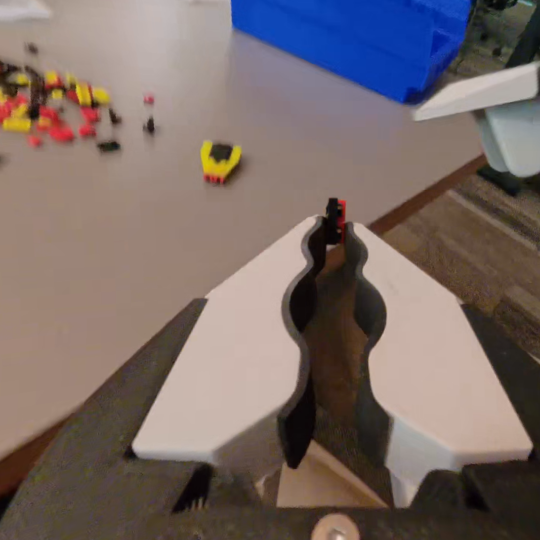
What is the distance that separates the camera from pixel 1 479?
204 millimetres

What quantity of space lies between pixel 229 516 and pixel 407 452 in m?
0.031

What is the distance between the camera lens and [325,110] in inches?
17.97

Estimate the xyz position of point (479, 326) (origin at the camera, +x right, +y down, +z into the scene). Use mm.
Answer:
(46, 12, 82)

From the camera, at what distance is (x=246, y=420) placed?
7.1cm

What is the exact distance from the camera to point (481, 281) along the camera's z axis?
1301 millimetres

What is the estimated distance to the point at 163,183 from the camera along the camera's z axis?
0.331 m

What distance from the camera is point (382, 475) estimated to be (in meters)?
0.712

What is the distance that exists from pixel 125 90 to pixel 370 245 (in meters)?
0.381

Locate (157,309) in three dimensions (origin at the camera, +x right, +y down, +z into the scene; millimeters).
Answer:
(-61, 22, 254)

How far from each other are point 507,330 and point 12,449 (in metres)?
1.301

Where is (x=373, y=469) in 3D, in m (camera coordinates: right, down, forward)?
(0.196, 0.360, 0.722)

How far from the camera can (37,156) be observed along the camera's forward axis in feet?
1.094

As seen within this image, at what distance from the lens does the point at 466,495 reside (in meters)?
0.056

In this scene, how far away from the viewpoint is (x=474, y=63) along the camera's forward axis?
2.786 meters

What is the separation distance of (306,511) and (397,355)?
0.035 meters
